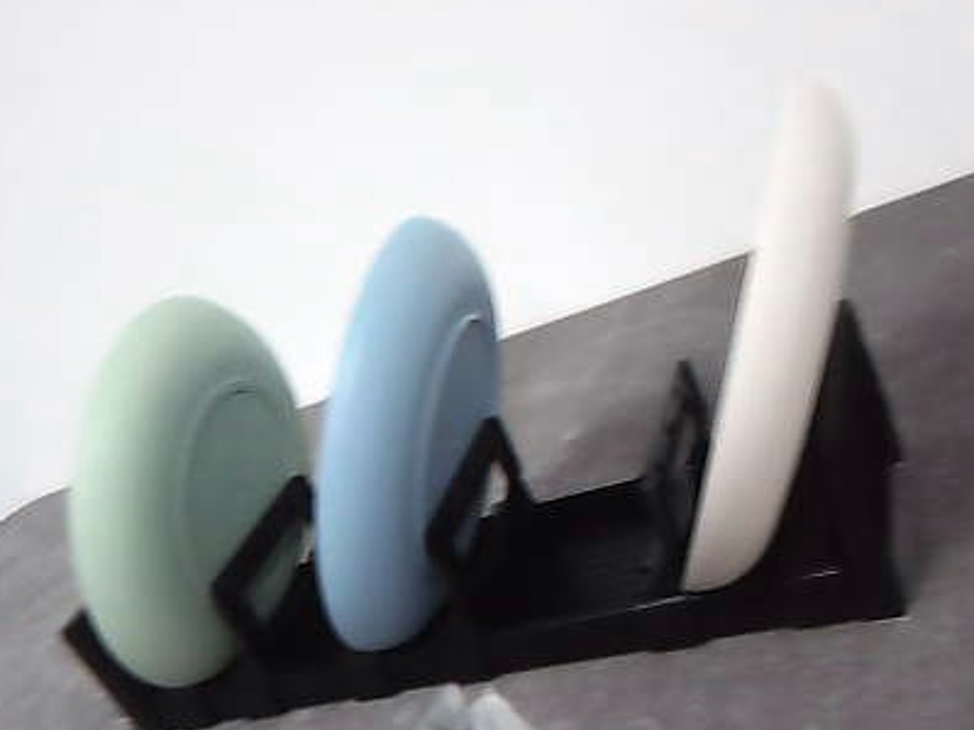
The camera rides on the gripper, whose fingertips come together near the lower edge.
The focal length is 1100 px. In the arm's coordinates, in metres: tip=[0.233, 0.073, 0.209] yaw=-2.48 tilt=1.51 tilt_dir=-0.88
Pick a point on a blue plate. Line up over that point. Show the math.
Blue plate: at (416, 389)
Going straight down, the gripper lands: below the image
Offset right in the image ≈ -0.041 m
Offset up in the image ≈ 0.293 m
Image right, in the arm's axes = (cos(yaw), sin(yaw)) = (cos(-2.48), sin(-2.48)) = (-0.789, -0.614)
Image up, in the arm's axes = (-sin(yaw), cos(yaw)) = (0.614, -0.789)
Move = offset right × image right + offset up × image up = -0.041 × (-0.789, -0.614) + 0.293 × (0.614, -0.789) = (0.212, -0.206) m
Goal = tip + move = (0.233, 0.073) + (0.212, -0.206) = (0.445, -0.133) m
Distance to move = √(0.212² + (-0.206)²) = 0.296 m
Lined up already (within 0.02 m)? 0.296 ≥ 0.02, so no
